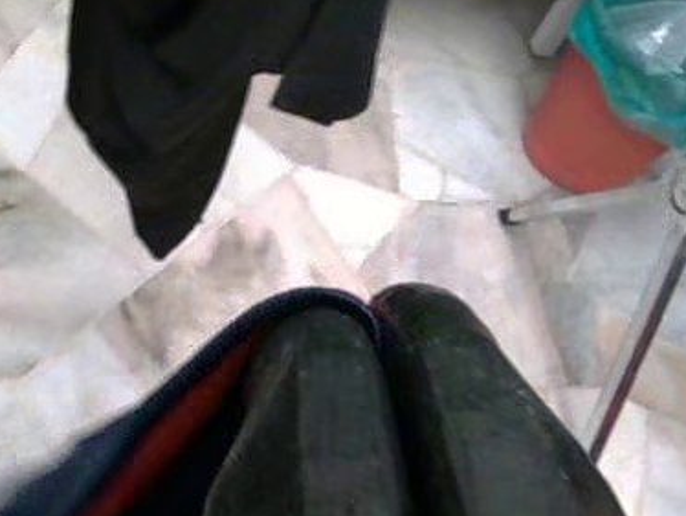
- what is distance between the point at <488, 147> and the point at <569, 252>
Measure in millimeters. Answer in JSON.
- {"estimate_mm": 221}
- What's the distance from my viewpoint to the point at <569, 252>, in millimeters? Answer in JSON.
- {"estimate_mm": 1184}
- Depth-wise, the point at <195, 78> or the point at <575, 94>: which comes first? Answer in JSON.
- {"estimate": "point at <195, 78>"}
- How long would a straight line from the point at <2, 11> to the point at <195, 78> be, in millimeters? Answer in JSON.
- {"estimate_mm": 751}
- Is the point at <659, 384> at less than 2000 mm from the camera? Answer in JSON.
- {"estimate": true}
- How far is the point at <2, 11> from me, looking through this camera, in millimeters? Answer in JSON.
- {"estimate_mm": 1093}
